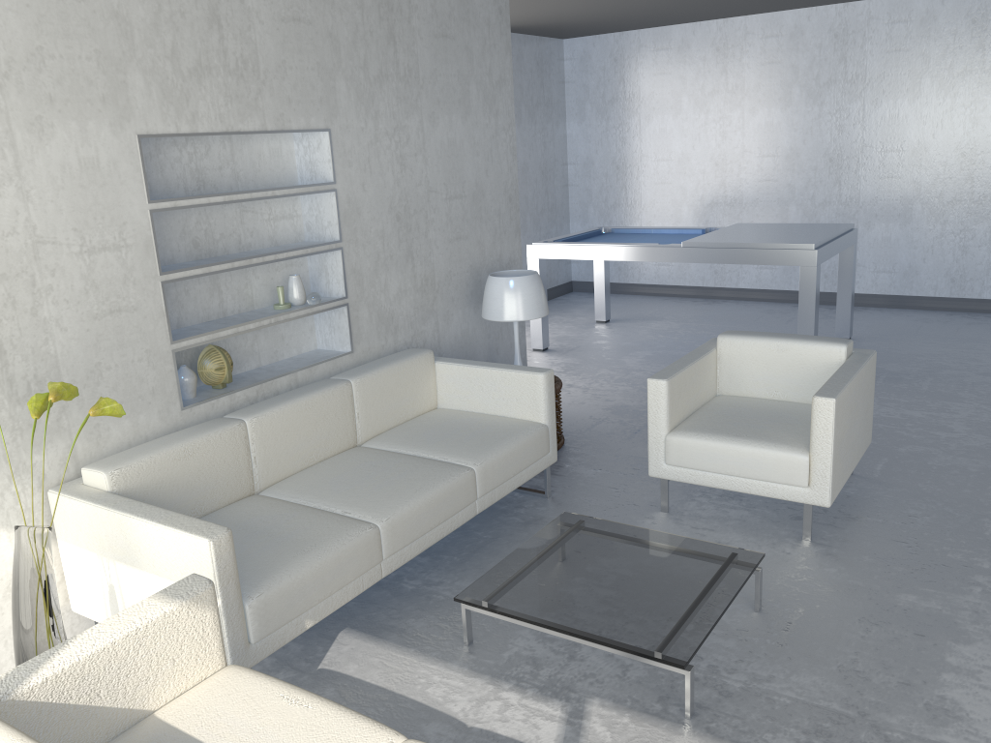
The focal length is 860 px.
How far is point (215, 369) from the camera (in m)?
3.372
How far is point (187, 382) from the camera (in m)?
3.275
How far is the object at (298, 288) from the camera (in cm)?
374.1
